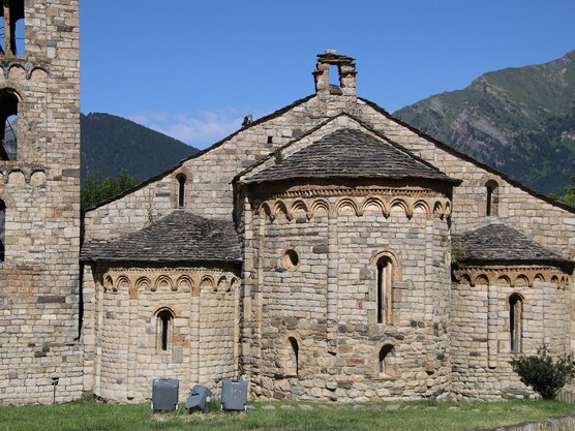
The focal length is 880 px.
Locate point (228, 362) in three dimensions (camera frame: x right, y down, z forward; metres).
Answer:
(-1.59, 3.92, 23.42)

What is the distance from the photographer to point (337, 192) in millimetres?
21313

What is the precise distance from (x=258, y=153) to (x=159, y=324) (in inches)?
224

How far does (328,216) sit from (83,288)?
7.30 m

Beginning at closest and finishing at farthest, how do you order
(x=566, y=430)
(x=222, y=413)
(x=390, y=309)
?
(x=566, y=430)
(x=222, y=413)
(x=390, y=309)

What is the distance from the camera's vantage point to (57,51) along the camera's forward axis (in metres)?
24.2

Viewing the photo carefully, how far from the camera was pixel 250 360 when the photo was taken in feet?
74.9

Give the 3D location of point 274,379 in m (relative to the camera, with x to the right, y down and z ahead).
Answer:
(-0.33, 4.15, 22.08)

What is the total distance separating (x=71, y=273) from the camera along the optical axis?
78.4 feet

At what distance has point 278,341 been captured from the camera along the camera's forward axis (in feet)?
72.3

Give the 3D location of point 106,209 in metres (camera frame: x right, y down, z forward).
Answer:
(-5.11, -0.17, 24.75)

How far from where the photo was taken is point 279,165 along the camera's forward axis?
22.6 metres

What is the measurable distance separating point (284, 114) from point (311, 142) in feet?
5.69

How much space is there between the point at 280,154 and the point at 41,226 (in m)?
6.74

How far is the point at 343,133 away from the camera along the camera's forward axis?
76.9 feet

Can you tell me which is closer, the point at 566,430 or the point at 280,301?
the point at 566,430

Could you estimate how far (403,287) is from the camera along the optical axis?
21.4 m

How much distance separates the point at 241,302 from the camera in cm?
2332

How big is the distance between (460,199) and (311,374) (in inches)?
288

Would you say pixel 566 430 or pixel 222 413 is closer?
pixel 566 430

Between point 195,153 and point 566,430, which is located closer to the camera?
point 566,430

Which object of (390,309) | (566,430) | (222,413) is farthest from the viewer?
(390,309)

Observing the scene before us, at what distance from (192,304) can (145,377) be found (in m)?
2.25
